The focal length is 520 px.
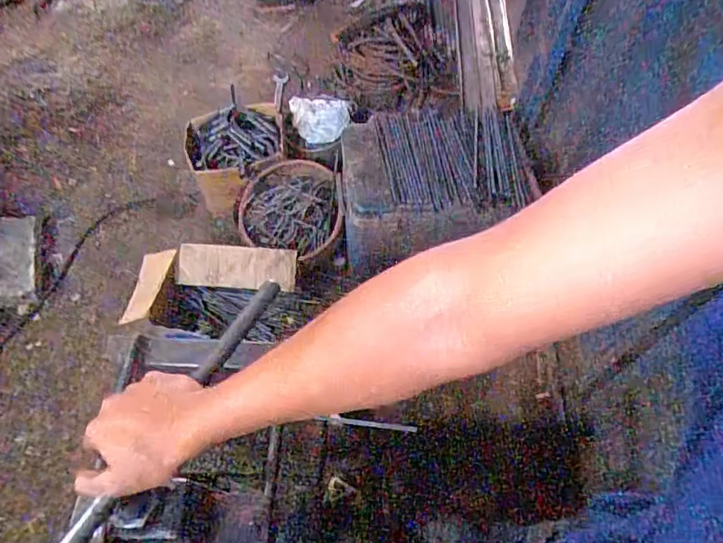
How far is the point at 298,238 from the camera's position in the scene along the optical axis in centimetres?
154.7

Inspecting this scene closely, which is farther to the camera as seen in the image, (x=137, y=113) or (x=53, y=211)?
(x=137, y=113)

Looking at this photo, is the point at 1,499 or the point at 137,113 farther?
the point at 137,113

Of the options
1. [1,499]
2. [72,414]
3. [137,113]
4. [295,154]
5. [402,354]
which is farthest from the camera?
[137,113]

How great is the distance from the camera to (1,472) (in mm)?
1336

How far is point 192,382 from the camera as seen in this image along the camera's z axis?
466 mm

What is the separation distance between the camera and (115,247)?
1718 mm

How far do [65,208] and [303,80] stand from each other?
3.550 feet

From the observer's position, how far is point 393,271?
1.134 feet

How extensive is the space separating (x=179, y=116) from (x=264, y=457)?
1.90 metres

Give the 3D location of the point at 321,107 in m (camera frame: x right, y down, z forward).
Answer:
(-0.137, -0.560, 1.787)

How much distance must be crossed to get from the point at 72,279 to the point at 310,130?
90.4 centimetres

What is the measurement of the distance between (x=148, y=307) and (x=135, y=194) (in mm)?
693

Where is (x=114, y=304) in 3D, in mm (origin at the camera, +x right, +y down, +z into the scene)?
(-801, 108, 1693)

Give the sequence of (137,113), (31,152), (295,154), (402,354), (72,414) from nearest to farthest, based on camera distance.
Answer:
(402,354), (72,414), (295,154), (31,152), (137,113)

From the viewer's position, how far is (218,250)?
145.8 cm

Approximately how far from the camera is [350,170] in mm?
1416

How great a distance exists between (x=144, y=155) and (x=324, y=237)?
101.5 centimetres

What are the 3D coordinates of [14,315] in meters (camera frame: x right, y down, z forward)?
(-1.022, 0.131, 1.541)

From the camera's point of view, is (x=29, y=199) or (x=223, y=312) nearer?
(x=223, y=312)

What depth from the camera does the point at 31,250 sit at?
1.62 meters

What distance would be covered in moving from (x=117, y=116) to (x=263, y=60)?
69.1 cm

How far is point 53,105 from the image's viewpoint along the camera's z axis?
207.2 centimetres
